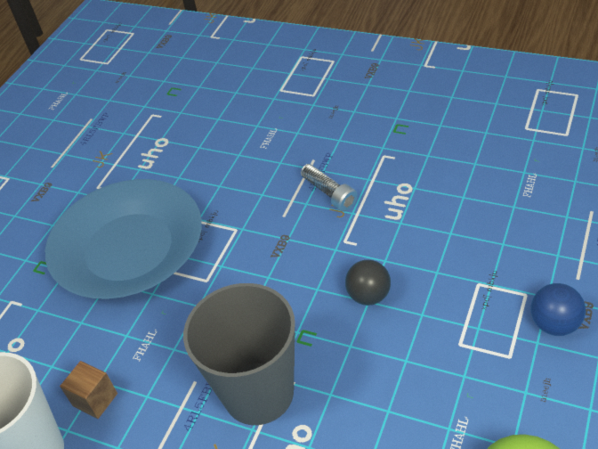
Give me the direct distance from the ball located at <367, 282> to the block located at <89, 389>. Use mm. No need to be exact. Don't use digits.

Two hundred forty-four millimetres

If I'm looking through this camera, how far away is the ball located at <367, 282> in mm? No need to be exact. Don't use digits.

Six hundred seventy-two millimetres

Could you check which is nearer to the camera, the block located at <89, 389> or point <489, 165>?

The block located at <89, 389>

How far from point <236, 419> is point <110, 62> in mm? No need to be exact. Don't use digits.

Five hundred forty-five millimetres

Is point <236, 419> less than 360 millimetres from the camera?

No

